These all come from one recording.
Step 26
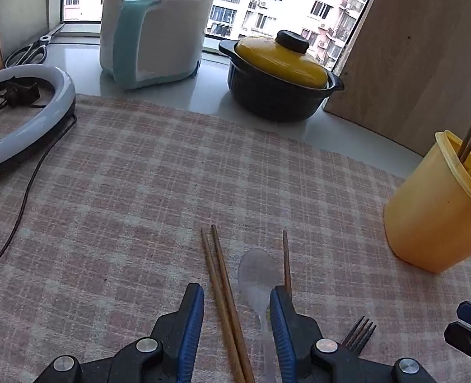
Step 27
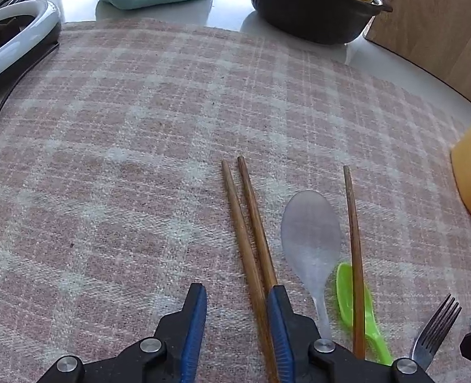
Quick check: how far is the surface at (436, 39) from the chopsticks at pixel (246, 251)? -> 46.3 cm.
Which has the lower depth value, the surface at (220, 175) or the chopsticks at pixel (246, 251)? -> The chopsticks at pixel (246, 251).
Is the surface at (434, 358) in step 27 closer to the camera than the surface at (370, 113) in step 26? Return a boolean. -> True
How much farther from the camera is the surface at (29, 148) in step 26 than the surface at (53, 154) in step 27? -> 8.6 cm.
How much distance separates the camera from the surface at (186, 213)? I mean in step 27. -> 14.5 cm.
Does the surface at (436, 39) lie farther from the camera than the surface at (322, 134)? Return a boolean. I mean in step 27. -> True
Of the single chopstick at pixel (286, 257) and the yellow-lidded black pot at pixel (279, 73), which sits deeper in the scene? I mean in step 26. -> The yellow-lidded black pot.
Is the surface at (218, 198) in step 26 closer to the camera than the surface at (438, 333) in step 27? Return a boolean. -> False
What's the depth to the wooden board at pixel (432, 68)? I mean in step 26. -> 39.2 cm.
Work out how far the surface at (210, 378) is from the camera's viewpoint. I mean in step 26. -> 16.8 cm.
